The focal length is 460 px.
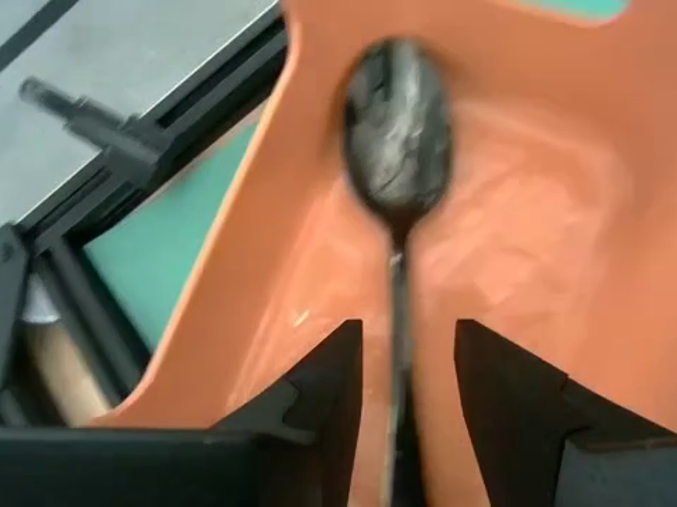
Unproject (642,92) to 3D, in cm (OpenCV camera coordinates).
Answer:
(9.9, -5.3, 14.2)

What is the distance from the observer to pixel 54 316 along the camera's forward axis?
0.682ft

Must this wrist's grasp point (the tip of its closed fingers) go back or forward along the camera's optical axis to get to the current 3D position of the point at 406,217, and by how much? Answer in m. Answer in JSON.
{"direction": "forward", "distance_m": 0.064}

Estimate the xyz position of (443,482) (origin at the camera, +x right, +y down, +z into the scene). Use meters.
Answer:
(0.040, 0.087, 0.169)

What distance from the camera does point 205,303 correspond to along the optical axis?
0.536 feet

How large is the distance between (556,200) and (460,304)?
0.055 meters

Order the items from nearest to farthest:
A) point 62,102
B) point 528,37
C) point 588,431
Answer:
1. point 588,431
2. point 528,37
3. point 62,102

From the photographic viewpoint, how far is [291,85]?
15.5cm

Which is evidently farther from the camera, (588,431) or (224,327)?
(224,327)

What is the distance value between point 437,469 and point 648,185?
0.133 metres

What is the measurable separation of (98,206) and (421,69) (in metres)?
0.152

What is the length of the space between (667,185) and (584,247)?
0.113ft

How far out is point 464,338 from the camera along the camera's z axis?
96mm

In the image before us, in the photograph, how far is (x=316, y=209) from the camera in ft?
0.630

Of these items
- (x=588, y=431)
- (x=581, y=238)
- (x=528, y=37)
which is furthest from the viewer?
(x=581, y=238)

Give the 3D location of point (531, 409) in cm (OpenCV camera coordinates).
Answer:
(2.8, 2.3, 6.5)

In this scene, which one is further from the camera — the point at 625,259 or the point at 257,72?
the point at 257,72

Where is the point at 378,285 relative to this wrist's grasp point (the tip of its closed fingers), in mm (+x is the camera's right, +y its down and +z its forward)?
(0, -7, 76)

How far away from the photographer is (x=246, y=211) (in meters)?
0.162

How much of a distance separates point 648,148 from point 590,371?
3.27 inches

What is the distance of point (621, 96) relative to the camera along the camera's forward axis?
0.488 ft

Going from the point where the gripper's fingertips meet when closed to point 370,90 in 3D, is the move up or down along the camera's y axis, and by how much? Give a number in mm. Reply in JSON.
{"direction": "up", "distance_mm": 81}

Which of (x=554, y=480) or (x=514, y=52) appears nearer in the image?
(x=554, y=480)

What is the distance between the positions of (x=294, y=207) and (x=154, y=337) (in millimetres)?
89

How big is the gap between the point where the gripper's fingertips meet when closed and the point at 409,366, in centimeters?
7.3

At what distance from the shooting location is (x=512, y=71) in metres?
0.163

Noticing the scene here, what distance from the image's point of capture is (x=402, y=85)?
0.550 feet
